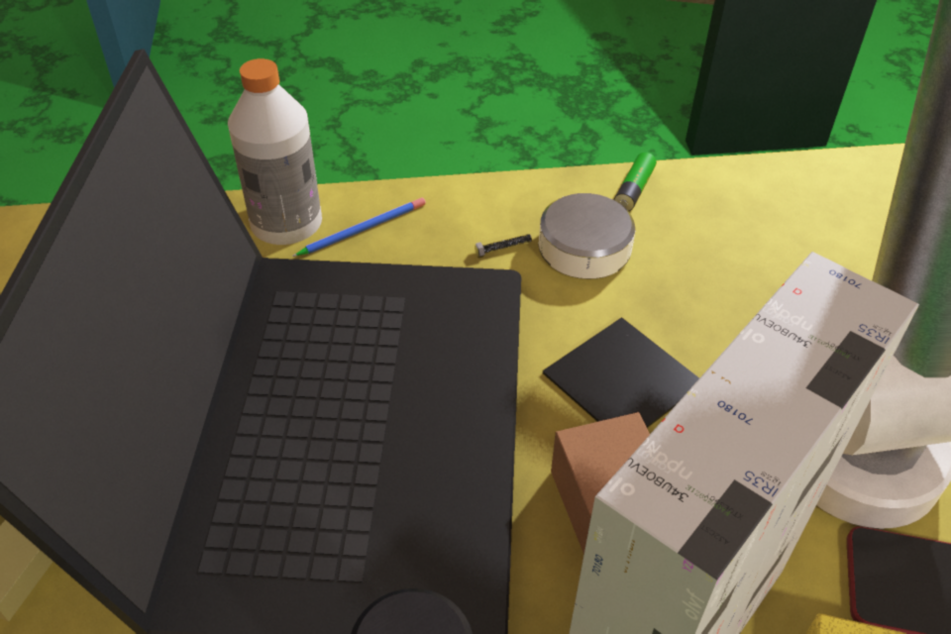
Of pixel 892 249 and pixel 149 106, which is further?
pixel 149 106

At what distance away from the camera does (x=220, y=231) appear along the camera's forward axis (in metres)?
0.777

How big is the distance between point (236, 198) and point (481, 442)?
375 mm

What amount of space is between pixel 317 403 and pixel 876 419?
15.73 inches

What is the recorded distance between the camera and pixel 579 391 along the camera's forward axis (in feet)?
2.489

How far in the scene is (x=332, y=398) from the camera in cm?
74.2

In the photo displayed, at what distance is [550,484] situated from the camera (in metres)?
0.704

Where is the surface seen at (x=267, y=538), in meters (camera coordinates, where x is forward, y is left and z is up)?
(0.658, 0.143, -0.153)

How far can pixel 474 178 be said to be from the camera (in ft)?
3.095

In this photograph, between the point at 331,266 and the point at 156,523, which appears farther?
the point at 331,266

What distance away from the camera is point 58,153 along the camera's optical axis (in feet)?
6.583

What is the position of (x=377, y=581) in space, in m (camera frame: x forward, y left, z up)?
(0.638, 0.065, -0.177)

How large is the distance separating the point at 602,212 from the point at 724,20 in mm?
1092

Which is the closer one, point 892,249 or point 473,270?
point 892,249

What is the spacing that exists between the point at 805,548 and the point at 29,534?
19.77 inches

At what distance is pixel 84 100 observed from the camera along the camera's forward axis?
213.5 cm

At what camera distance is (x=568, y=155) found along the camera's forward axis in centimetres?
201.8
